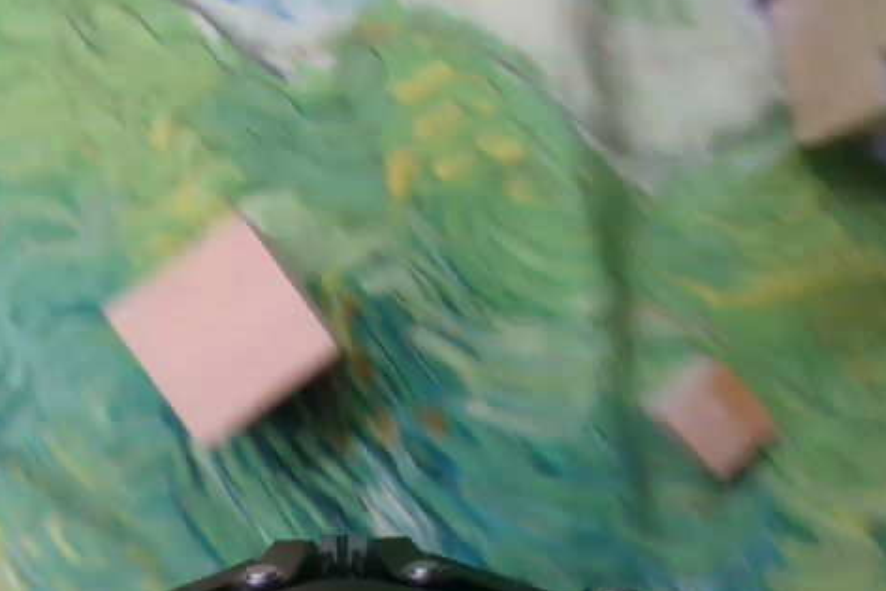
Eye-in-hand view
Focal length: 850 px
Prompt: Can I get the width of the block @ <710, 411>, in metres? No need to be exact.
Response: ~0.05 meters

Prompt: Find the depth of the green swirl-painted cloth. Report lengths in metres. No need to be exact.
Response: ~0.37 meters

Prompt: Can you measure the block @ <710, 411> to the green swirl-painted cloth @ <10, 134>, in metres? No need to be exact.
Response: ~0.32 meters

